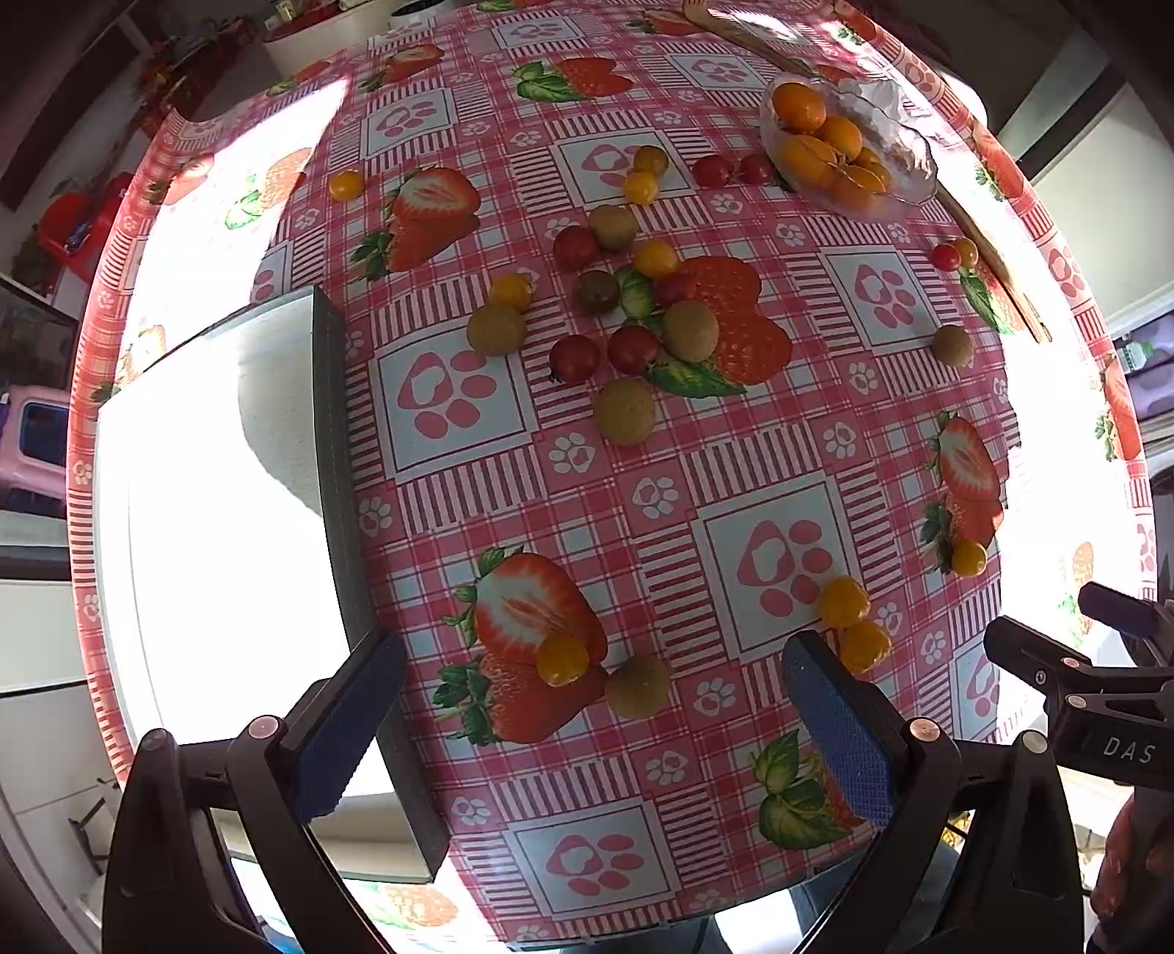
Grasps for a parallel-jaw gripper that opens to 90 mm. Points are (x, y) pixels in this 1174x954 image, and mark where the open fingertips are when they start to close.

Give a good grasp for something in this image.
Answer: [[547, 411], [699, 415]]

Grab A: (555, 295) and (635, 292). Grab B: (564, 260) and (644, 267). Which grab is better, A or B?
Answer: A

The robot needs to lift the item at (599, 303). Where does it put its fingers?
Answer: [[552, 299], [641, 301]]

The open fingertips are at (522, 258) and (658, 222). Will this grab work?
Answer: Yes

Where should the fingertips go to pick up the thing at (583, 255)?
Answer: [[533, 262], [657, 231]]

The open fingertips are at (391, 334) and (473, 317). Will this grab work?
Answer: No

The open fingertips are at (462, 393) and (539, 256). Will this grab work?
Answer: Yes

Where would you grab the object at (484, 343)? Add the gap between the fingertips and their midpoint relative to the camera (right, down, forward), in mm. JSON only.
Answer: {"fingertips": [[455, 319], [553, 320]], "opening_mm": 48, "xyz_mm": [-42, -86, 199]}

